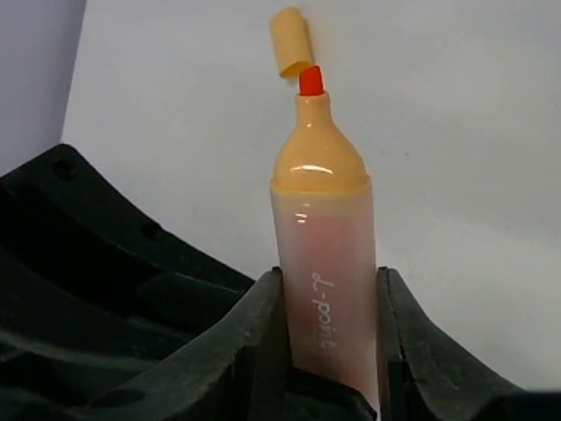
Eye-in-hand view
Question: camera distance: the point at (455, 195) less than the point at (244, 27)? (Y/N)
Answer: Y

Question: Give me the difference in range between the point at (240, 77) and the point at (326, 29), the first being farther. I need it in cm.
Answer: 6 centimeters

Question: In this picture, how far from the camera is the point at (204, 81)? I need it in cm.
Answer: 46 centimeters

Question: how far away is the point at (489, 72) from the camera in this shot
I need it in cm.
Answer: 27 centimeters

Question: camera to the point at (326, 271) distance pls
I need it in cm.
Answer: 14 centimeters

